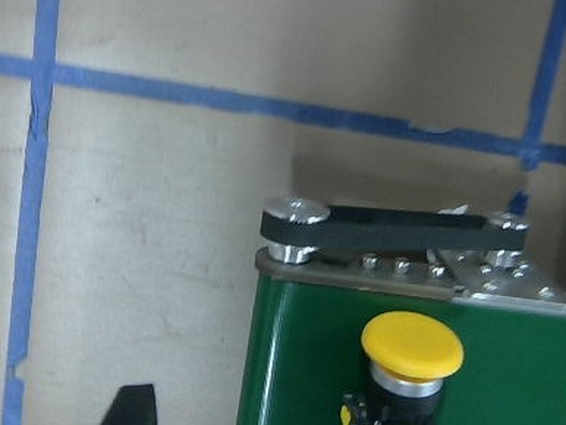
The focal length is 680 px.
Query: Does the yellow-capped button near [408, 343] lie left or right of the jaws?
Result: right
Query: how far till the fingertips are even with the yellow-capped button near [408, 343]
Result: 13 cm
